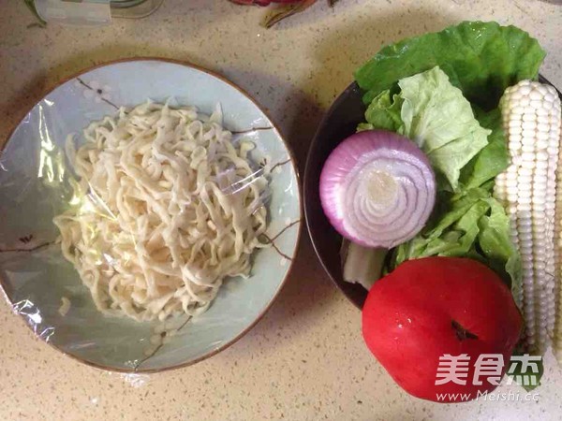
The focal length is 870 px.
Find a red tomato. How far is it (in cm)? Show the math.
Position in the image: (439, 323)
Endpoints: (364, 336), (518, 310)
Apparent size = sqrt((518 - 364)**2 + (336 - 310)**2) = 156 px
Real size ~ 8.9 cm
Depth = focal length * real size / apparent size = 870 * 8.9 / 156 = 49.6 cm
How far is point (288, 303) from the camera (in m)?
0.592
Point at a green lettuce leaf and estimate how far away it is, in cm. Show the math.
Position in the image: (460, 61)
Endpoints: (355, 72), (544, 53)
Apparent size = sqrt((544 - 355)**2 + (72 - 53)**2) = 190 px
Real size ~ 12.0 cm
Depth = focal length * real size / apparent size = 870 * 12.0 / 190 = 54.9 cm
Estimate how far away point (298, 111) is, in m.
0.599
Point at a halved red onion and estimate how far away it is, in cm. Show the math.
Position in the image: (377, 188)
Endpoints: (355, 134), (399, 243)
Apparent size = sqrt((399 - 355)**2 + (243 - 134)**2) = 118 px
Real size ~ 7.3 cm
Depth = focal length * real size / apparent size = 870 * 7.3 / 118 = 53.8 cm
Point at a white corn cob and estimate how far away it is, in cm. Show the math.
Position in the image: (532, 200)
Endpoints: (528, 80), (539, 352)
Apparent size = sqrt((539 - 528)**2 + (352 - 80)**2) = 272 px
Real size ~ 16.9 cm
Depth = focal length * real size / apparent size = 870 * 16.9 / 272 = 54.1 cm
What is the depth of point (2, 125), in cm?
58.9
